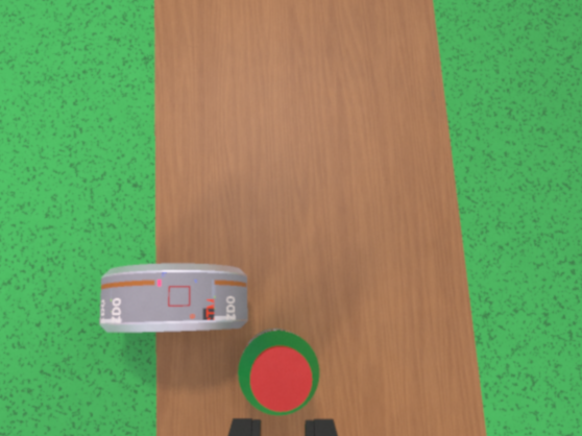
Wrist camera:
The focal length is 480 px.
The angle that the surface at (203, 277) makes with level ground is 30°.
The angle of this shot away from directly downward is 12°.
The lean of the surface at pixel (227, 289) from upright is 39°.
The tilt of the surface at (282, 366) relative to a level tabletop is 0°.
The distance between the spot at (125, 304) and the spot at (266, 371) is 3 inches.
